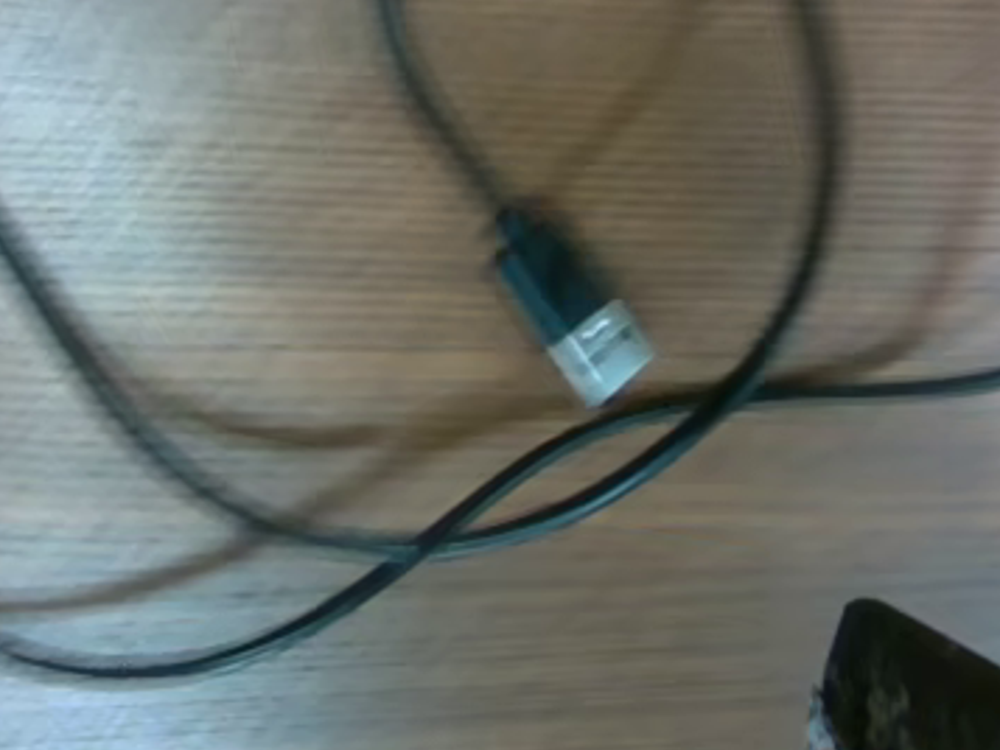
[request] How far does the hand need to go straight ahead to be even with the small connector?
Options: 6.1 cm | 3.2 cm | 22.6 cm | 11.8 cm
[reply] 6.1 cm
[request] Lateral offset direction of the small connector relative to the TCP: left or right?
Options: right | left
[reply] right
